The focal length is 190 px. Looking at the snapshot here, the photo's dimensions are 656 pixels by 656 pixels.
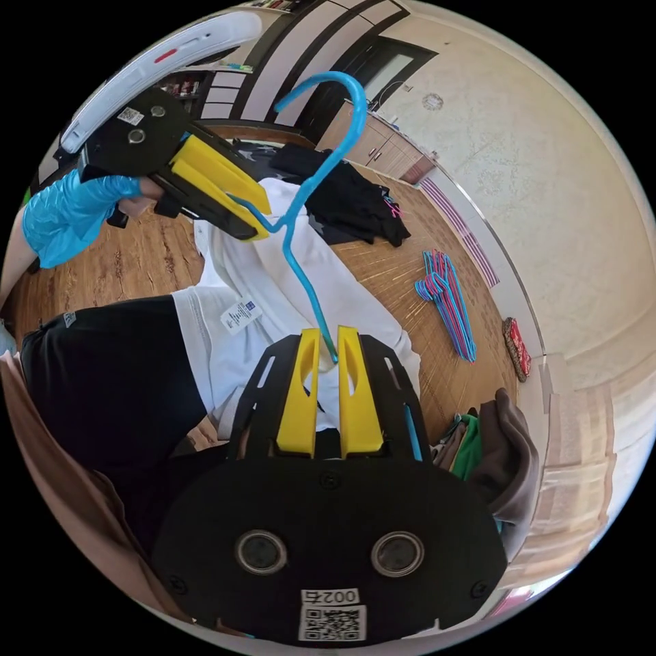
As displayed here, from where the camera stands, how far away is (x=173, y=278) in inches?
31.02

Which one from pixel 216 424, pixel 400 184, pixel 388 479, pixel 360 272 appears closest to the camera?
pixel 388 479

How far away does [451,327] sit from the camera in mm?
683

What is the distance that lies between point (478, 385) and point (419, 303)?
561mm

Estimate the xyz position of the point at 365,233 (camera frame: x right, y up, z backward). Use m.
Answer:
(0.118, 0.336, -0.603)

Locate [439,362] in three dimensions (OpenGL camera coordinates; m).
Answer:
(0.375, -0.106, -0.601)

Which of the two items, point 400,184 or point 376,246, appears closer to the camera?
point 376,246

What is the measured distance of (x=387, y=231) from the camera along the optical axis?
26.21 inches

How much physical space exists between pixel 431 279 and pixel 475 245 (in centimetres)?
185.1

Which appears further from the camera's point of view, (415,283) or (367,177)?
(367,177)

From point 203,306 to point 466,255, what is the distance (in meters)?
2.329

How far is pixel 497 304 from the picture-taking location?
175.5 centimetres

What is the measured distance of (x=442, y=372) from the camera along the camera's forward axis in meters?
0.596

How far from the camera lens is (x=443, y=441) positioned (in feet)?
1.518

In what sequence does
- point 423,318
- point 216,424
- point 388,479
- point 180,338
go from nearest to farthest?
point 388,479, point 180,338, point 216,424, point 423,318

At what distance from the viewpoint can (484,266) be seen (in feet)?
5.576

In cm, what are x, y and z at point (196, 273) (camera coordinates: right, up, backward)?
(-72.4, 31.3, -86.4)

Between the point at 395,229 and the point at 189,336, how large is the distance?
776 mm

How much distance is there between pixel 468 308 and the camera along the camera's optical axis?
1.015 m

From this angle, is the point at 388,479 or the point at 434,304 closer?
the point at 388,479

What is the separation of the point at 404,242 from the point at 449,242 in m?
1.013

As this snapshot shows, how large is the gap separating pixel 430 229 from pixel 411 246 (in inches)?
25.23

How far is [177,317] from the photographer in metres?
0.200
